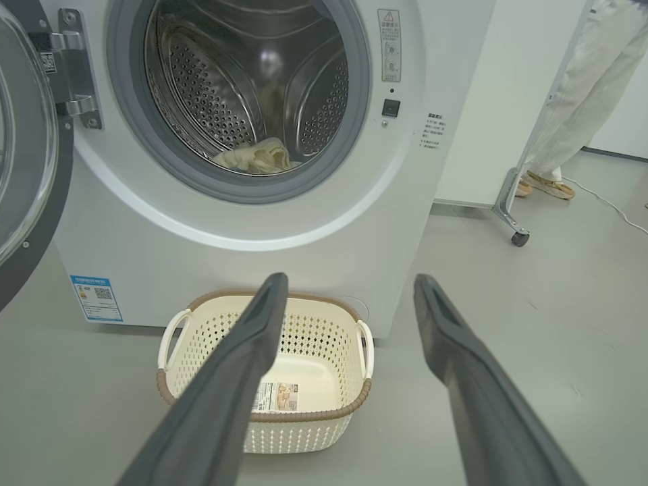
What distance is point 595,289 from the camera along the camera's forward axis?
974 millimetres

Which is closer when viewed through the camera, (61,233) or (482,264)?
(61,233)

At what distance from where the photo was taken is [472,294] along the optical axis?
879 millimetres

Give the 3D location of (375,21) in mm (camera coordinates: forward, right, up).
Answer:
(379, 62, 266)

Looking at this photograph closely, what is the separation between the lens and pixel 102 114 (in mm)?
438

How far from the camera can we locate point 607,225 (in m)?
1.452

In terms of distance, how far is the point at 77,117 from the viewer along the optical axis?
0.437 m

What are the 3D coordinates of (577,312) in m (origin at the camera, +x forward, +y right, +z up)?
(0.870, 0.718, -0.200)

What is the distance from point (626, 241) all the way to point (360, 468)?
62.26 inches

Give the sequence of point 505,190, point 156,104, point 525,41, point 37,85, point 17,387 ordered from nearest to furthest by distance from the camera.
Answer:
1. point 37,85
2. point 156,104
3. point 17,387
4. point 525,41
5. point 505,190

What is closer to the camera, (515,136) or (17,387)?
(17,387)

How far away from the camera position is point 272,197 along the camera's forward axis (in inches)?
20.15

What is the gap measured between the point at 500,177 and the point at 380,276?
91.9 centimetres

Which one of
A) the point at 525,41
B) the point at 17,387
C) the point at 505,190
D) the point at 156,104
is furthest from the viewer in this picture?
the point at 505,190

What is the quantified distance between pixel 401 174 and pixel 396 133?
58 mm

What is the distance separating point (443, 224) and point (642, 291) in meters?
0.691

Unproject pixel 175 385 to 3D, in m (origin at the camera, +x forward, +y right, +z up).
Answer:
(0.464, -0.203, -0.195)

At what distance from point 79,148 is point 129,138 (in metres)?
0.063

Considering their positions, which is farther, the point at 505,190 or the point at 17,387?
the point at 505,190

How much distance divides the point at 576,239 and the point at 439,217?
594 mm

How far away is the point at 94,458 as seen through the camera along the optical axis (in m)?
0.470

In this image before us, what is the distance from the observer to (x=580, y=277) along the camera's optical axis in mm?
1034

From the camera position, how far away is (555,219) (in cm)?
143.9
